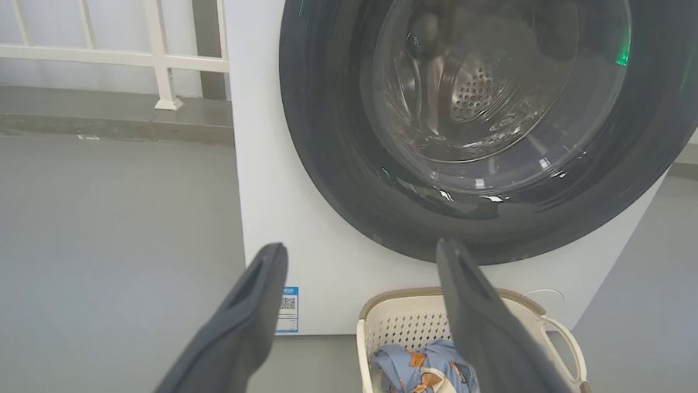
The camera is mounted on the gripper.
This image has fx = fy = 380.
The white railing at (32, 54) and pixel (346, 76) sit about 116.5 centimetres from each other.
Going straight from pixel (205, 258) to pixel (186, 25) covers 69.4 centimetres.
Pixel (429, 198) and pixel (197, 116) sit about 91.7 centimetres from each other.
